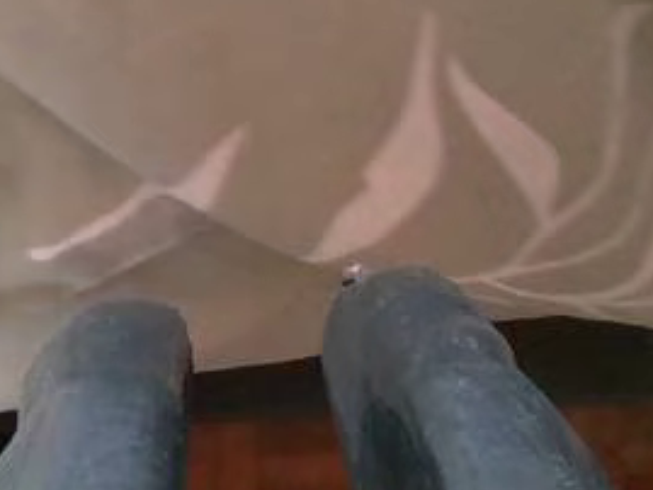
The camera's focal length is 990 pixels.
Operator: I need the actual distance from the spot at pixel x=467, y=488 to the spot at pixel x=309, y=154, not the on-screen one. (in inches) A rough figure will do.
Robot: 4 inches
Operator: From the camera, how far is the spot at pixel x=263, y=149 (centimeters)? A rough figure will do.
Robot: 17 centimeters
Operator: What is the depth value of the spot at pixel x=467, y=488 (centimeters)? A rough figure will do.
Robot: 6 centimeters
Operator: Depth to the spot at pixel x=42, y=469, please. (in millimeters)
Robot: 63 millimeters
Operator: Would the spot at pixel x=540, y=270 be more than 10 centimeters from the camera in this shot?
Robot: Yes
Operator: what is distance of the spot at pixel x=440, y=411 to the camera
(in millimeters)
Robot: 72 millimeters
